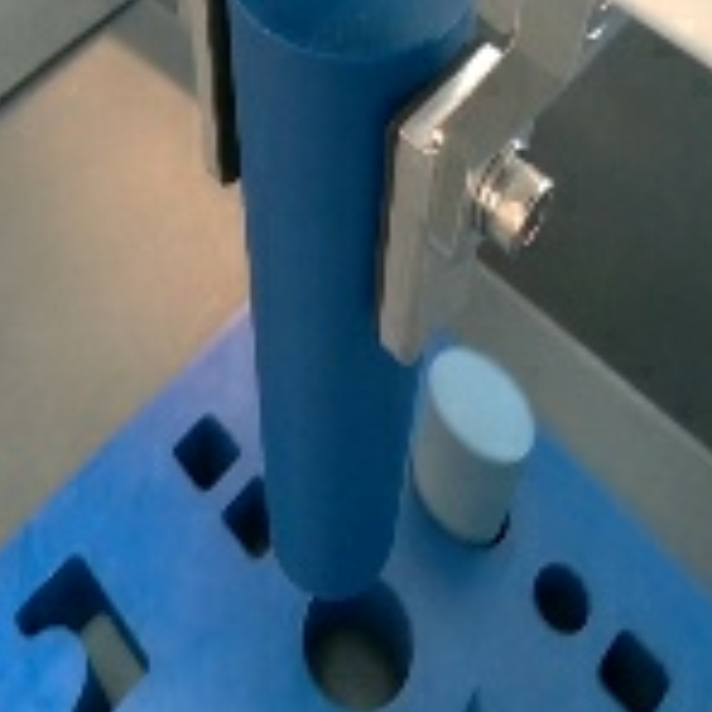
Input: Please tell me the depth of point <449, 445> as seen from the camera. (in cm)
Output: roughly 28.4 centimetres
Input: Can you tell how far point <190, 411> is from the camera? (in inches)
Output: roughly 13.1 inches
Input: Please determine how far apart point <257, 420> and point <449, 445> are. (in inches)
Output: roughly 3.6 inches
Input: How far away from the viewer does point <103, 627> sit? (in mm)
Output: roughly 335 millimetres
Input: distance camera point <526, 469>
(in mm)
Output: roughly 331 millimetres
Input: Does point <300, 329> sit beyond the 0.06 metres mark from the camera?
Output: yes
